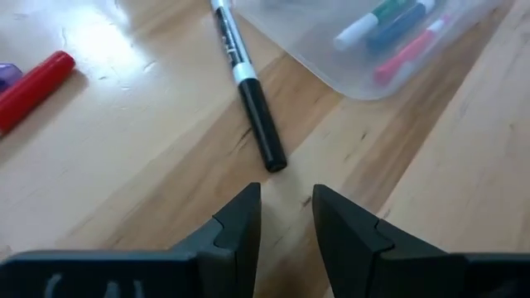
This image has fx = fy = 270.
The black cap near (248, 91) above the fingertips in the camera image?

yes

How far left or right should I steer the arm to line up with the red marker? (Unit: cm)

left by 12.2cm

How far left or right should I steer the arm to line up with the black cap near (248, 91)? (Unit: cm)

left by 2.0cm

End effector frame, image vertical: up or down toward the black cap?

up

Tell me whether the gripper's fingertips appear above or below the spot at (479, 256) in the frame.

above

